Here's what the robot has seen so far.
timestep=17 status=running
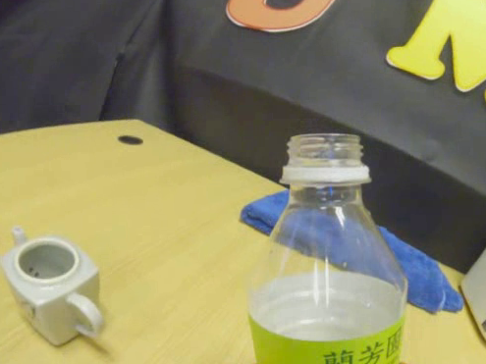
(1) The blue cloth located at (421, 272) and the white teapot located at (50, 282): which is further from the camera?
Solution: the blue cloth
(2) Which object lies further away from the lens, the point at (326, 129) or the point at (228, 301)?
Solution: the point at (326, 129)
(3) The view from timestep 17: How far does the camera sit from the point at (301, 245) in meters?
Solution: 0.107 metres
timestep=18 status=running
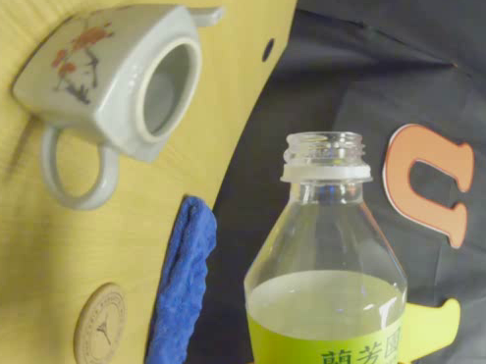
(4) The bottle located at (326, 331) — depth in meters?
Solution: 0.085 metres
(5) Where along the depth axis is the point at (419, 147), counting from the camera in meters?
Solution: 0.679 metres
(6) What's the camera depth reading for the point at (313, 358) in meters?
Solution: 0.085 metres
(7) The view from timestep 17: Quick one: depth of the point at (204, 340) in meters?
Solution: 0.214 metres
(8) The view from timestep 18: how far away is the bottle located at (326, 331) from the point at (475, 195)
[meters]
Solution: 0.815 metres
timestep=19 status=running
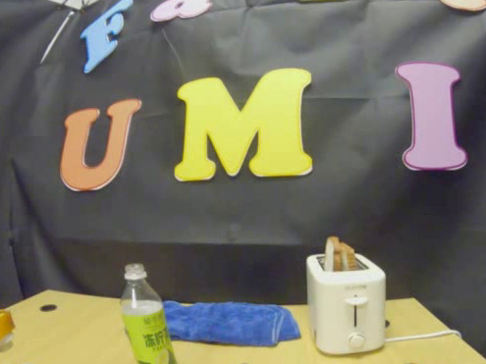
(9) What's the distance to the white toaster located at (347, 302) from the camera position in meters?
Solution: 0.480 metres
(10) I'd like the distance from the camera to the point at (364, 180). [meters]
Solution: 0.756 metres
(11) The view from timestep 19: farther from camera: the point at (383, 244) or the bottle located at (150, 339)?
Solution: the point at (383, 244)
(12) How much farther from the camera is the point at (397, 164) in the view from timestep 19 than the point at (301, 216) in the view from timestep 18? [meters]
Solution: 0.625 metres
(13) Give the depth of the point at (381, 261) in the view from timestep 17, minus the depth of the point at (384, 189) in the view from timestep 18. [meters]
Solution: -0.575 metres
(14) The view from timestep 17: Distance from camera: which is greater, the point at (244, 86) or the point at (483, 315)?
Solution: the point at (244, 86)
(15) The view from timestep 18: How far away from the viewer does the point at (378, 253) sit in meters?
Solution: 0.099 metres
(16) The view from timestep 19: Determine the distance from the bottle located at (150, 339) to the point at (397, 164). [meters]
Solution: 0.688 metres
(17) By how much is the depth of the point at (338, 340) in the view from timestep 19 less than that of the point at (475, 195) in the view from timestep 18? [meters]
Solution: 0.204 metres
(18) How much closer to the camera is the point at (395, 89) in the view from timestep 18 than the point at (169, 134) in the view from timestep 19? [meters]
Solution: 0.247 metres
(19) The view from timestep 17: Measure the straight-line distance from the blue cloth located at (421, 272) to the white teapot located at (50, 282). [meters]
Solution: 0.476 metres
